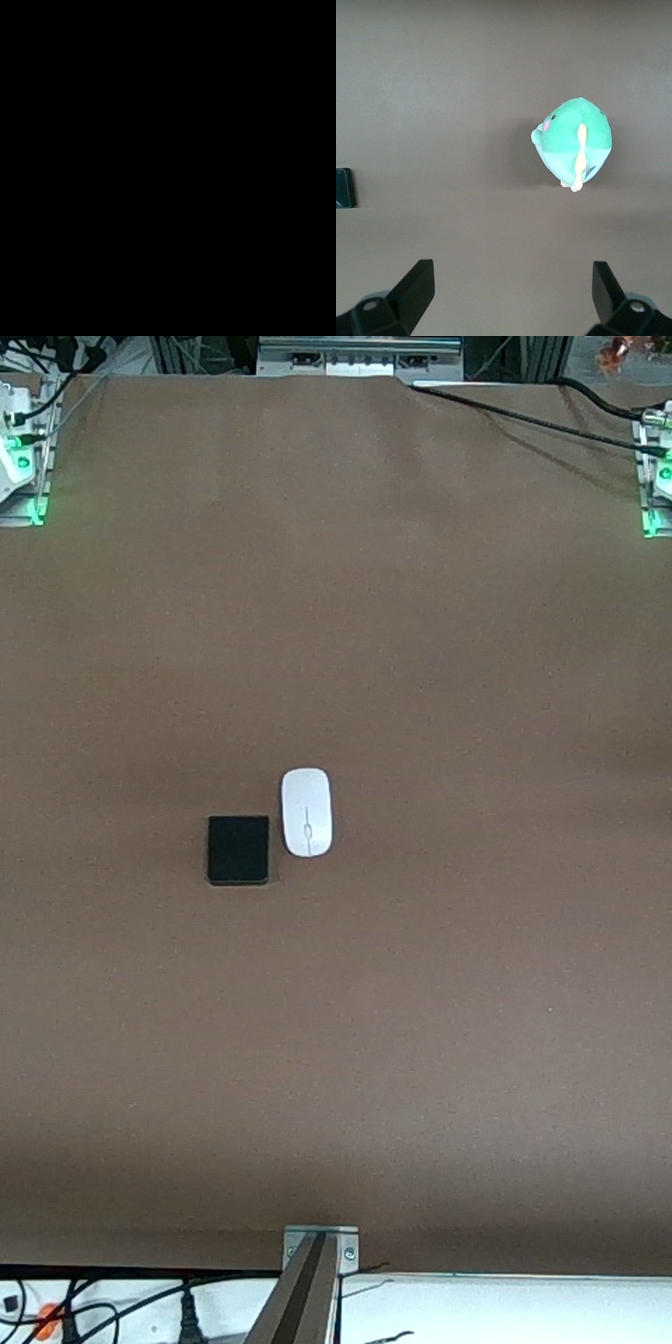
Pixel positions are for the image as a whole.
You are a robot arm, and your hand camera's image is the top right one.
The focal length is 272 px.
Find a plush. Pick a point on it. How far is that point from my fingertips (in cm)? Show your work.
Where the fingertips would meet: at (515, 267), depth ≈ 16.4 cm
Plush: at (575, 142), depth ≈ 36.3 cm
Forward = object depth - fingertip depth = 36.3 - 16.4 = 19.9 cm
Right of the fingertips ≈ 6.7 cm
Down from the fingertips ≈ -9.5 cm
Distance = √(forward² + right² + down²) = √(19.9² + 6.7² + (-9.5)²) = 23.0 cm
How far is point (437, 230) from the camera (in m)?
0.572
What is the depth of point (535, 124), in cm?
53.7
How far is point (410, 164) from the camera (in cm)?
55.3
